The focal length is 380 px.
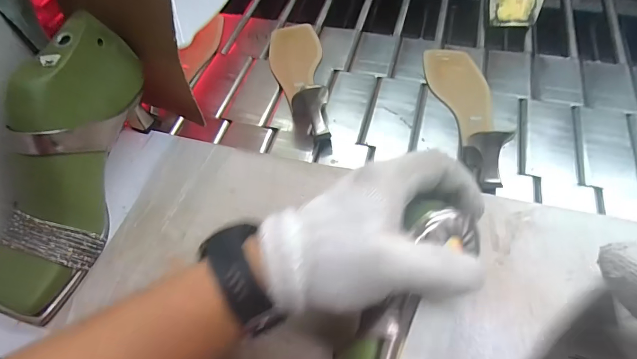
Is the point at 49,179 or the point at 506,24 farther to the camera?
the point at 506,24

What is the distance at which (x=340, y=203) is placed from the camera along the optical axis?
22.5 cm

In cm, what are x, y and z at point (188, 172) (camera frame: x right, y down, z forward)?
(-13.6, -0.7, 39.6)

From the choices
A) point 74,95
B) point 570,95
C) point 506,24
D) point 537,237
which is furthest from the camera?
point 506,24

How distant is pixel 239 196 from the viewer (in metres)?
0.38

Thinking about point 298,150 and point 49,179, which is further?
point 298,150

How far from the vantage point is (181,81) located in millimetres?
390

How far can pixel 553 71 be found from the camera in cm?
52.4

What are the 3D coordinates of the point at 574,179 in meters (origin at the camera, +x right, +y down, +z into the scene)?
(0.294, 0.000, 0.435)

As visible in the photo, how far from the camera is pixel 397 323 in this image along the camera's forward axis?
0.718 ft

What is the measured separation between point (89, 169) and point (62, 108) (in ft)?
0.19

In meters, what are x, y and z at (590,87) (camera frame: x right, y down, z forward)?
(0.367, -0.124, 0.510)

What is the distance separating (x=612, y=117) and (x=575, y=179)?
12.2 cm

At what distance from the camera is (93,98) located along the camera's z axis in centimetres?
31.9

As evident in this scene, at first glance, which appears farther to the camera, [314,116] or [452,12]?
[452,12]

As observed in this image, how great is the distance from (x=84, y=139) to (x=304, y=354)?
0.830ft

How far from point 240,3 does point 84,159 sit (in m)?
0.43

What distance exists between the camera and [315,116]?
0.46 m

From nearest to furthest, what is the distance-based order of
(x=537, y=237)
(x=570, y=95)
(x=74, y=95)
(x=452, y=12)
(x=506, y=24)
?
1. (x=74, y=95)
2. (x=537, y=237)
3. (x=570, y=95)
4. (x=506, y=24)
5. (x=452, y=12)

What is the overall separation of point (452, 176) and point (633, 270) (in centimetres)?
12.8

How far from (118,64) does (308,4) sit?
400 mm

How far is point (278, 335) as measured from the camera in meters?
0.30

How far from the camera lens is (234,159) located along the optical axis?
1.313ft
